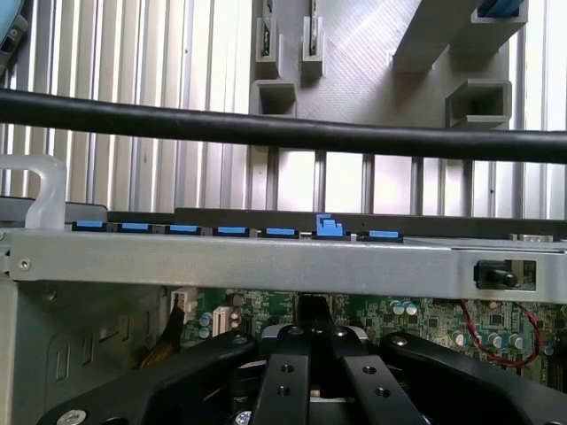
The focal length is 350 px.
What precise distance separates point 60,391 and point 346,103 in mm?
261

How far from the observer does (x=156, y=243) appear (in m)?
0.120

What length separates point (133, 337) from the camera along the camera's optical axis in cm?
22.0

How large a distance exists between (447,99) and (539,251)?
0.635 ft

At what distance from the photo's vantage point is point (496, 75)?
276mm

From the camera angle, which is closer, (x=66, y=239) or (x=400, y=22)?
(x=66, y=239)

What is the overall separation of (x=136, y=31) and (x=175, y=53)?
4.1 centimetres

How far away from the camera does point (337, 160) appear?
11.32 inches

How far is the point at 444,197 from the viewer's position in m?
0.282

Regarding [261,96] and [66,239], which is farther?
[261,96]

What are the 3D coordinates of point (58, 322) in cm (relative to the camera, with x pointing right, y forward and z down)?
(-9.8, 15.1, 4.6)

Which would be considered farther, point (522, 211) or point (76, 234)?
point (522, 211)

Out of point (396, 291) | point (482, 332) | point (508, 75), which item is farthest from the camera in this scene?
point (508, 75)

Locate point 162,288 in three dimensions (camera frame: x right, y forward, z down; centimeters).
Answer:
(-9.1, 26.2, 5.4)

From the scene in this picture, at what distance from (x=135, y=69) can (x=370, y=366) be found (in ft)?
0.997

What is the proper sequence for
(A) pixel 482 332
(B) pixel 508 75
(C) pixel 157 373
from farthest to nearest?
(B) pixel 508 75, (A) pixel 482 332, (C) pixel 157 373

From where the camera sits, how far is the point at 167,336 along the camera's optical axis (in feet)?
0.696

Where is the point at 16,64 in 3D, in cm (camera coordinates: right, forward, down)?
(-23.5, 30.4, -13.5)

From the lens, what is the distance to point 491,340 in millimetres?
252

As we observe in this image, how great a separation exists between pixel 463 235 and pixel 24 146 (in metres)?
0.372

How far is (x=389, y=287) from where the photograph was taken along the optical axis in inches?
4.51

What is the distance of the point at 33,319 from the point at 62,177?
0.212 feet

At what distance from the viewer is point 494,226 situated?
0.259 metres
